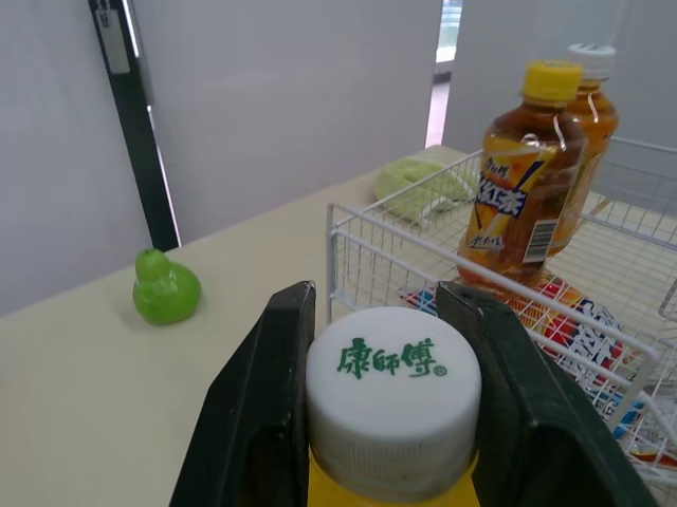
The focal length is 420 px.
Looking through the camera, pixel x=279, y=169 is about 80.8 cm away.
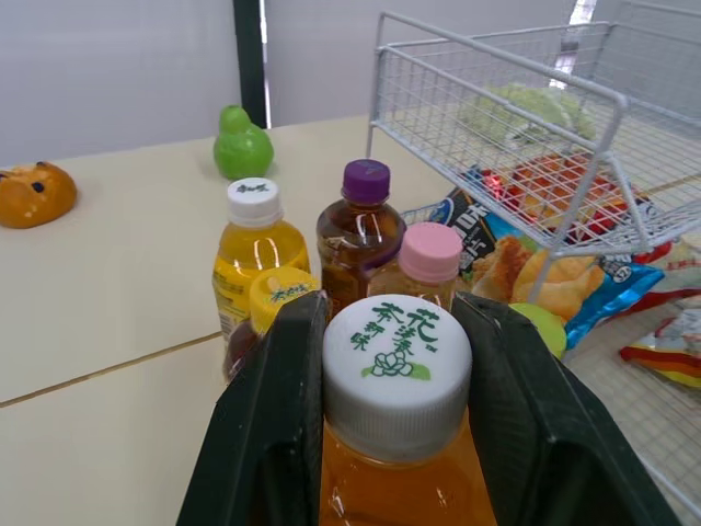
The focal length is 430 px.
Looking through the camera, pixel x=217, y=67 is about 74.4 cm away.
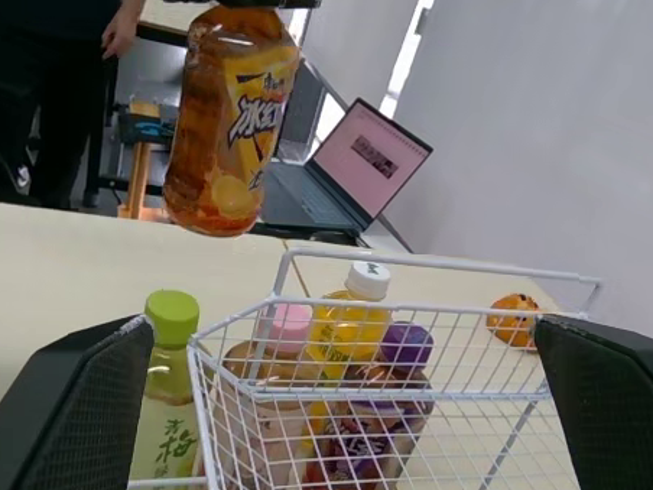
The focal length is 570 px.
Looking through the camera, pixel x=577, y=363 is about 9.0 cm away.
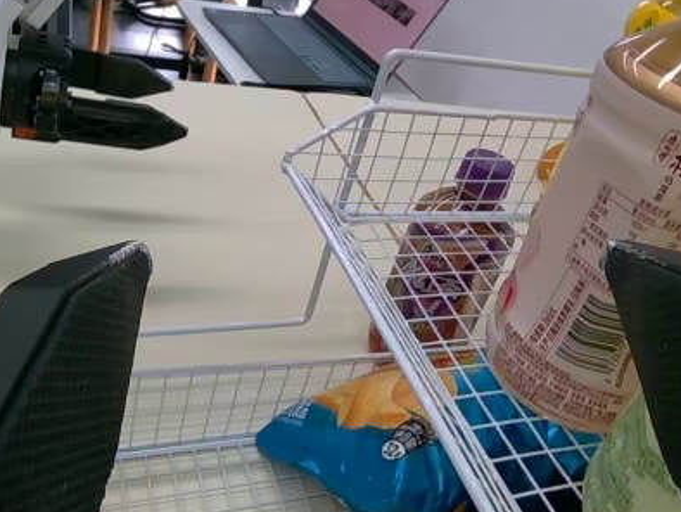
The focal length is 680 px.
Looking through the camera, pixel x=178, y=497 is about 36.4 cm away.
